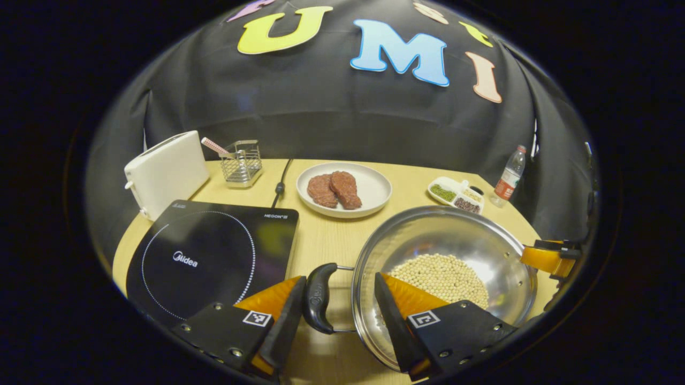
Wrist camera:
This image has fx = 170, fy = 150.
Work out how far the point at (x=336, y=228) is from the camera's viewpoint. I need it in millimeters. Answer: approx. 305 mm
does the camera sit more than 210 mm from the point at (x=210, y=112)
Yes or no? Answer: yes
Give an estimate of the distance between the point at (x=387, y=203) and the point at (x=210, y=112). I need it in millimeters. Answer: approx. 700 mm
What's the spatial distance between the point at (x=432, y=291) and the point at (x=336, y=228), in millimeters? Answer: approx. 203 mm
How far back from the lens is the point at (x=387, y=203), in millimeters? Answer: approx. 377 mm
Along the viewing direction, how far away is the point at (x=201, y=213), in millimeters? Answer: approx. 221 mm
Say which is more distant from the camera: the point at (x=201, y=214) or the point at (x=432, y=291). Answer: the point at (x=201, y=214)
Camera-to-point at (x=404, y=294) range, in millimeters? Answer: approx. 101 mm
